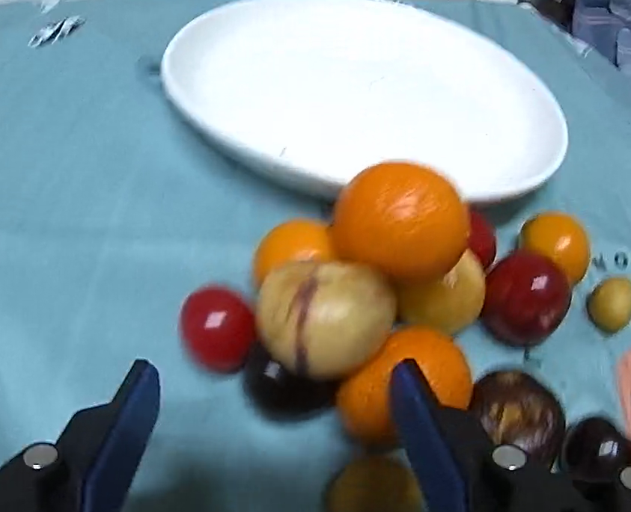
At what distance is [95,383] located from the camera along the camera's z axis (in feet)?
0.493

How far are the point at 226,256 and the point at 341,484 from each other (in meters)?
0.107

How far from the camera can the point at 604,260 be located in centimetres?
22.1

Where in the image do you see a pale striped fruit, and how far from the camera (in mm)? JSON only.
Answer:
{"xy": [325, 315], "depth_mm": 119}

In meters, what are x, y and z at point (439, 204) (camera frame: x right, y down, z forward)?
(0.039, -0.016, 0.139)

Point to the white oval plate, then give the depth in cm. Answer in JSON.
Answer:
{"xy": [347, 87], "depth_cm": 29.4}

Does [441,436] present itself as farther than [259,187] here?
No

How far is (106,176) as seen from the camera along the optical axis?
0.218 meters

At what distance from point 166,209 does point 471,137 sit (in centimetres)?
18.9

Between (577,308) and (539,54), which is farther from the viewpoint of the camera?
(539,54)

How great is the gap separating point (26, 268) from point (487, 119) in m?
0.289

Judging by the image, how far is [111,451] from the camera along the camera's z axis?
0.075 m

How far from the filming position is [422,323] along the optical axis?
0.172m

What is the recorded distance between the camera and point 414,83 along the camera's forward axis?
0.310 m

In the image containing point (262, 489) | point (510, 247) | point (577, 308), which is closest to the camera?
point (262, 489)

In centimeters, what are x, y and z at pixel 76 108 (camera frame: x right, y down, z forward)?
(-14.9, -9.4, 25.2)

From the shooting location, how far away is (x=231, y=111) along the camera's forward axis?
0.259 metres

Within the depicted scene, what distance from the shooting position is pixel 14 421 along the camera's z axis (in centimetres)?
13.3

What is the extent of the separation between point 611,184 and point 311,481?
10.49 inches

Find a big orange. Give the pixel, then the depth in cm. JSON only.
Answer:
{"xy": [400, 219], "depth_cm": 13.6}
